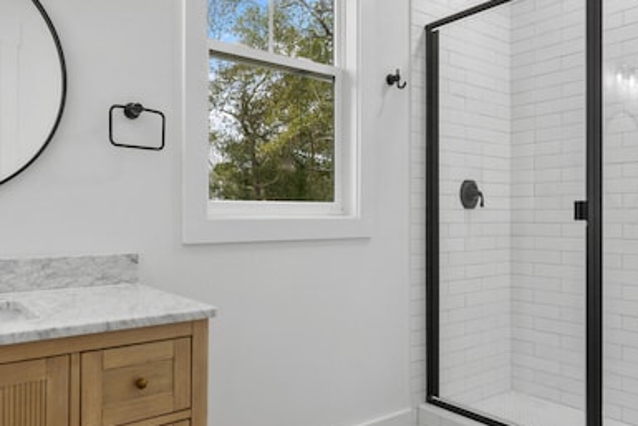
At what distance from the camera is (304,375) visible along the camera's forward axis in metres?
2.30

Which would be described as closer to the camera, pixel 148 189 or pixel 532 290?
pixel 148 189

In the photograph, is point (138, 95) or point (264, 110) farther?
point (264, 110)

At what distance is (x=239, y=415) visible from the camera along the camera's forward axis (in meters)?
2.08

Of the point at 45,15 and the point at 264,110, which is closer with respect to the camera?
the point at 45,15

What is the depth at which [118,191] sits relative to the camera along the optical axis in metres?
1.78

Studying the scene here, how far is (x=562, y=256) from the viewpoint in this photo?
250cm

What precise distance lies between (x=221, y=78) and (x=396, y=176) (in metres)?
0.98

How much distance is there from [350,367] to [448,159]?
3.66 feet

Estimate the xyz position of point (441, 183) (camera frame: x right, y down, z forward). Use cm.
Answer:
(60, -15, 278)

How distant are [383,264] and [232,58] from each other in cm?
116

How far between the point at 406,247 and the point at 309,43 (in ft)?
3.51

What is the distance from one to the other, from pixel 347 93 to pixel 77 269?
141 centimetres

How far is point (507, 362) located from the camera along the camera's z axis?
2.80m

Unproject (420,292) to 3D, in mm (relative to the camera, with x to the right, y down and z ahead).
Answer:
(497, 395, 2791)

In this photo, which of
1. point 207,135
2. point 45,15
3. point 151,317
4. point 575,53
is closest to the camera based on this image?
point 151,317

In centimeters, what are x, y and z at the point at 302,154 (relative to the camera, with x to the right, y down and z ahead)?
(-8, -25, 241)

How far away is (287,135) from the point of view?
93.0 inches

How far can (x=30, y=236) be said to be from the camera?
1.60 meters

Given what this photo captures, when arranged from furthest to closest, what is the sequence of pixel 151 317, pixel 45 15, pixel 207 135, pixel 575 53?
pixel 575 53 → pixel 207 135 → pixel 45 15 → pixel 151 317

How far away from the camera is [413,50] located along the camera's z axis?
273 cm

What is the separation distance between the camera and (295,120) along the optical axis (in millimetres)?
2391

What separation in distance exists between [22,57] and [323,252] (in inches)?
53.5
